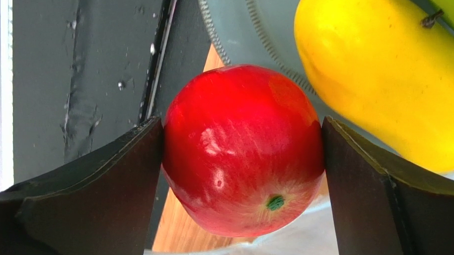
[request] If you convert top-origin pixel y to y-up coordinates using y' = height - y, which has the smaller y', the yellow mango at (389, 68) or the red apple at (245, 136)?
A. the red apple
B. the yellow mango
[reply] A
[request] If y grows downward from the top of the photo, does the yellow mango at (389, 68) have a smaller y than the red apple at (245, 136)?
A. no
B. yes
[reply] B
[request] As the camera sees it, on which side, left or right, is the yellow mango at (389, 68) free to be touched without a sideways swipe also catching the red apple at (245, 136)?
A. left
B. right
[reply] B
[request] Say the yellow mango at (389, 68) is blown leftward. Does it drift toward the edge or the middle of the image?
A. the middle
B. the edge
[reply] A
